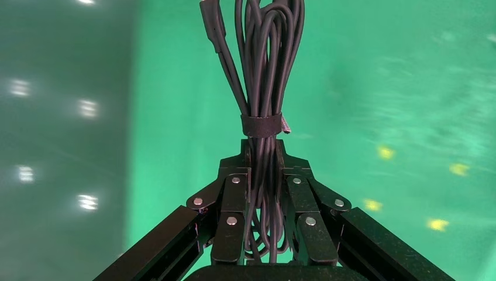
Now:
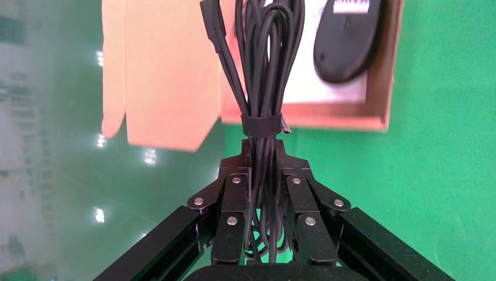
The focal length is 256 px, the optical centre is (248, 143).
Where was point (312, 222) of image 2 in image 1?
on the gripper
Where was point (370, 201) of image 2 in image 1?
hidden
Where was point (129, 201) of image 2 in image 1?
[32, 69]
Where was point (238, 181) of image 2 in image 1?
on the gripper
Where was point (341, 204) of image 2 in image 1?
on the gripper
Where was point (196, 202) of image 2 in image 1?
on the gripper
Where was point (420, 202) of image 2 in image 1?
[316, 14]
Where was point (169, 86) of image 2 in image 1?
out of view
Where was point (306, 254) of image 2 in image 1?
on the gripper
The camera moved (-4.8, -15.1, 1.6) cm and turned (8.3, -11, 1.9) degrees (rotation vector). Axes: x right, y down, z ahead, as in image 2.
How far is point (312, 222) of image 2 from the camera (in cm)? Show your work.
In image 1: it moves with the camera, so can't triangulate
Depth ≈ 9.3 cm
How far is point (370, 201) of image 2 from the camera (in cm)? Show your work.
In image 1: hidden, so can't triangulate
Depth ≈ 25.8 cm
